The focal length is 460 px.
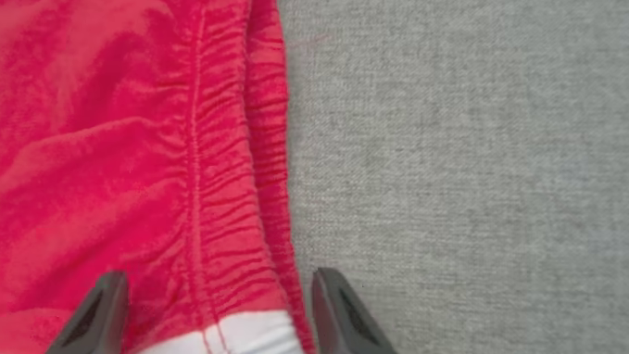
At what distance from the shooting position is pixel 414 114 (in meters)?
0.14

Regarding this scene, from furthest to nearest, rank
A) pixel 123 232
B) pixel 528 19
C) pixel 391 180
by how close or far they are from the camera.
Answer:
pixel 528 19 > pixel 391 180 > pixel 123 232

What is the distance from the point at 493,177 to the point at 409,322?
0.04m

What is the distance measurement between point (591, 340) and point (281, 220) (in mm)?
73

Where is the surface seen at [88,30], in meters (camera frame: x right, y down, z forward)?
(-0.062, -0.041, 0.120)

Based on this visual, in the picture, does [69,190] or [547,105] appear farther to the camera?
[547,105]

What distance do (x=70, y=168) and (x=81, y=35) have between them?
0.04 m

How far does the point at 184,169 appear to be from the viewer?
0.360ft

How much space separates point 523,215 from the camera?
122 mm

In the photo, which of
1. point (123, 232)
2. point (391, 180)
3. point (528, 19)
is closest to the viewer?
point (123, 232)

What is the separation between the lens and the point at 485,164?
0.421 feet

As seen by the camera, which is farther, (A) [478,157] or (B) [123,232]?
(A) [478,157]

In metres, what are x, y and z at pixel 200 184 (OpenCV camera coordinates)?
(-0.027, 0.002, 0.106)

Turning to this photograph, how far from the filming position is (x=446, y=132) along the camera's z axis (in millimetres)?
133

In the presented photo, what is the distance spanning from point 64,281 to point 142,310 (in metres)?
0.03

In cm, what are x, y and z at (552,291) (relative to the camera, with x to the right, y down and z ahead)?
(5.3, 2.6, 11.5)

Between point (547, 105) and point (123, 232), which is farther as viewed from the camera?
point (547, 105)

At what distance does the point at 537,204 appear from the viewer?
123mm

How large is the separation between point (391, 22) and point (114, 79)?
0.09m

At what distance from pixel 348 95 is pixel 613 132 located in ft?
0.21

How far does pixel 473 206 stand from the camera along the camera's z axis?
124mm

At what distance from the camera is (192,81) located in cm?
11.7

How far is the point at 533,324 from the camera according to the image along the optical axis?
0.369ft
